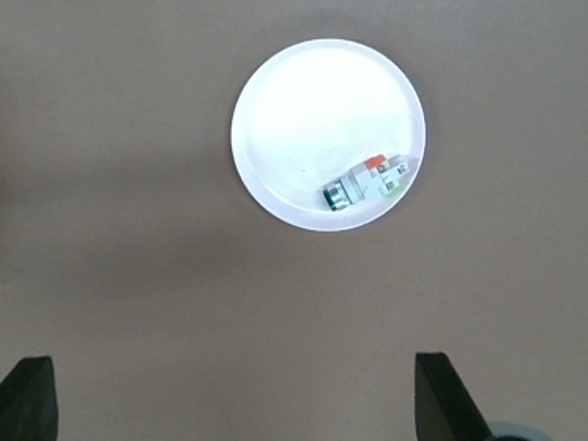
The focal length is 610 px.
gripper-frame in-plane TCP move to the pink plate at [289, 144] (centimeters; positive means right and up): (+2.7, +1.1)
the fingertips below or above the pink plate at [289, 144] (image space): below
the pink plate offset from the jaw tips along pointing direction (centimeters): 42.0
